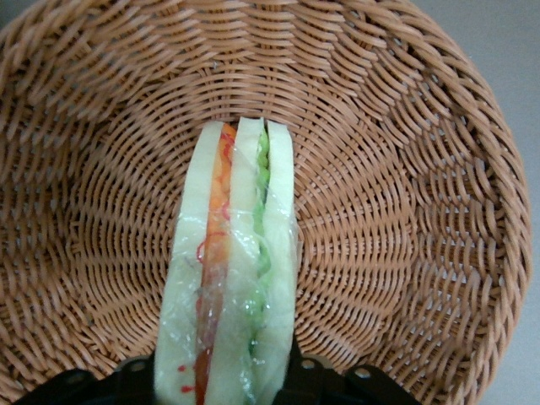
Could you estimate how far the sandwich located at (232,279) is from the camera?
(1) 5.1 inches (2) 2.4 inches
(1) 5.1 inches
Looking at this photo, what's the depth of point (195,60)?
(1) 3.3 inches (2) 7.1 inches
(2) 7.1 inches
I want to know how far point (284,273) is from the camera.
(1) 10.1 inches (2) 5.4 inches (3) 19.1 inches (4) 36.0 inches
(2) 5.4 inches
In terms of distance from the camera, does point (173,175) exceed point (177,297)?
(1) Yes (2) No
(1) Yes
how about point (269,235), is it farther than 2.7 inches from the camera
(1) Yes (2) No
(1) Yes
Does the gap between the lens and point (433,362) exceed 20 inches?
(1) No (2) Yes
(1) No
